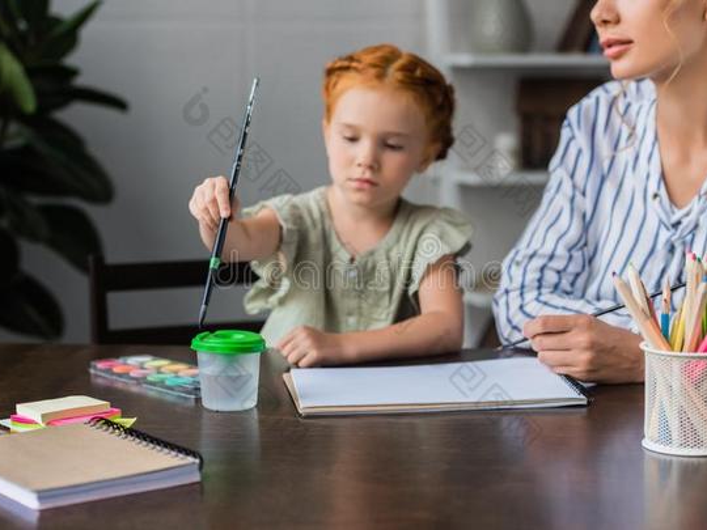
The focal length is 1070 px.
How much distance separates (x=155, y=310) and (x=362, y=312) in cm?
173

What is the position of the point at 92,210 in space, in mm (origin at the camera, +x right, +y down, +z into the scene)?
(-814, -171, 3347)

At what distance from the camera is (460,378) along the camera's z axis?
135 centimetres

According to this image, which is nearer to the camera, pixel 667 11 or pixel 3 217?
pixel 667 11

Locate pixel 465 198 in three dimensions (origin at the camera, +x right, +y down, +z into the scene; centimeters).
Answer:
(37, -22, 352)

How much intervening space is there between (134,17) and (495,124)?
3.94 ft

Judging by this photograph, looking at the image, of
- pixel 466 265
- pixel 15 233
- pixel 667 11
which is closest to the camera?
pixel 667 11

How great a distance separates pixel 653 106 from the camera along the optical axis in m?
1.79

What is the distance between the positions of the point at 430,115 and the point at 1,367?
799 millimetres

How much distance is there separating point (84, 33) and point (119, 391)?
2201 millimetres

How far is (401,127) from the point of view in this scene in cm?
174

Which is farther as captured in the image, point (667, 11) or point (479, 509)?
point (667, 11)

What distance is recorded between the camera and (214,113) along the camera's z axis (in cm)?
337

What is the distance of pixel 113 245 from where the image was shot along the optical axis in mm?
3374

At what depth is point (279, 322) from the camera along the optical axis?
1.82 metres

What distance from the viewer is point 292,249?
5.89 ft

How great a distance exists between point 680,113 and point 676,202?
0.47 ft

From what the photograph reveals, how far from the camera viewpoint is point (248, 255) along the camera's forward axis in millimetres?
1726

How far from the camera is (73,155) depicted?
9.63 feet

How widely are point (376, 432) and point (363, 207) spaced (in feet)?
2.50

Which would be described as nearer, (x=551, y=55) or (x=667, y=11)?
(x=667, y=11)

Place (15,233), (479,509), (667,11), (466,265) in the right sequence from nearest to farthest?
(479,509)
(667,11)
(15,233)
(466,265)

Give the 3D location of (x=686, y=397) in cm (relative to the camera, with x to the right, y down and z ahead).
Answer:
(33, 13, 105)
